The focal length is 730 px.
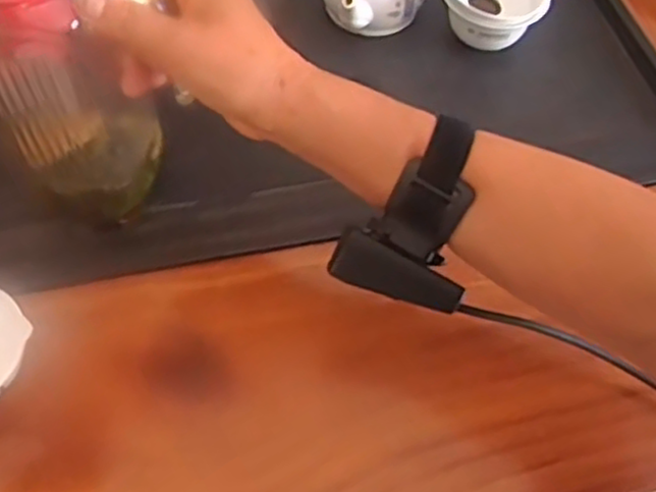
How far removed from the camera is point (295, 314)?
17.36 inches

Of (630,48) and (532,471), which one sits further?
(630,48)

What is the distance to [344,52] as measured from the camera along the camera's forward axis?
56.4 cm

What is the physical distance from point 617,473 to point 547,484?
3.7 cm

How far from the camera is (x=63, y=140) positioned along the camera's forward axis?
0.438 meters

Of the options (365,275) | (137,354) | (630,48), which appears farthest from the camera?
(630,48)

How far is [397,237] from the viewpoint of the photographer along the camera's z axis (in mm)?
371

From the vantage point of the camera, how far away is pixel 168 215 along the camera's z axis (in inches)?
19.47

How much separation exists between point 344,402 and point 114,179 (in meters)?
0.191

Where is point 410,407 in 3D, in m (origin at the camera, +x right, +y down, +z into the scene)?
(0.046, 0.089, 0.424)

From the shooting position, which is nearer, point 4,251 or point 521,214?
point 521,214

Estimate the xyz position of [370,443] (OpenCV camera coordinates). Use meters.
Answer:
(0.023, 0.107, 0.417)

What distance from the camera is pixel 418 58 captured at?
54.4cm

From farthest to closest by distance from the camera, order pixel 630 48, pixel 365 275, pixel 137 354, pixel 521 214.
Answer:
pixel 630 48 > pixel 137 354 > pixel 365 275 > pixel 521 214

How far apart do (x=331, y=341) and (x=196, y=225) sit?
12.5cm

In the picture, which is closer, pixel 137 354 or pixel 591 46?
pixel 137 354

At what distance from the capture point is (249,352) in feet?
1.416

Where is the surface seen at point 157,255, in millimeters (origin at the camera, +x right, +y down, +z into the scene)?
(-110, 5, 474)

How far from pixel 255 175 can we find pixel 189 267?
82mm

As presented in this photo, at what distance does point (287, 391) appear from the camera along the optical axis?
16.73 inches

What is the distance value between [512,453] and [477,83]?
0.269 meters

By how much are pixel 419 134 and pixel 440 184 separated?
0.084 ft

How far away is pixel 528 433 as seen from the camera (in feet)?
1.360
